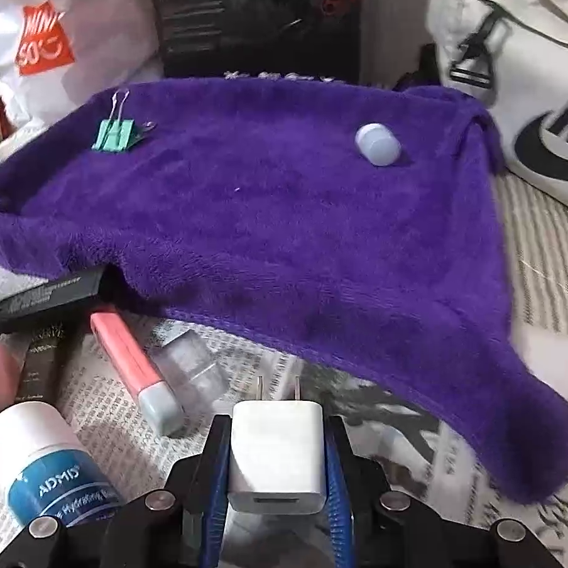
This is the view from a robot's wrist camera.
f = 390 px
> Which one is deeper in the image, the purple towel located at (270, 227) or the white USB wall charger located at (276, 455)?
The purple towel is farther.
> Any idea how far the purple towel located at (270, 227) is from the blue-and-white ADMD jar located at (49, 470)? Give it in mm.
Estimated: 150 mm.
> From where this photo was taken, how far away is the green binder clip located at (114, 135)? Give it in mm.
About 265 mm from the camera.
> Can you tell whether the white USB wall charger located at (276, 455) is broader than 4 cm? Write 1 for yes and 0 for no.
0
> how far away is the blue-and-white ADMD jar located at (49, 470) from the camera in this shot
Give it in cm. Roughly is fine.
It's roughly 9 cm from the lens.
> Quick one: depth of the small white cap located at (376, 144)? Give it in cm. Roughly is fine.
Roughly 22 cm from the viewpoint.
